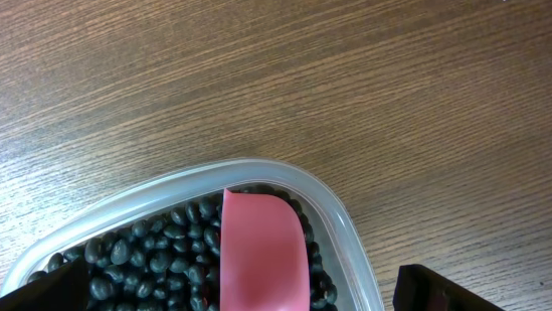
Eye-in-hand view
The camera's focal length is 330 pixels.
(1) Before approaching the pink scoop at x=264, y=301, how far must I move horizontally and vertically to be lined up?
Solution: right by 7 mm, then down by 32 mm
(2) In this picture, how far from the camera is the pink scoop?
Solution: around 127 mm
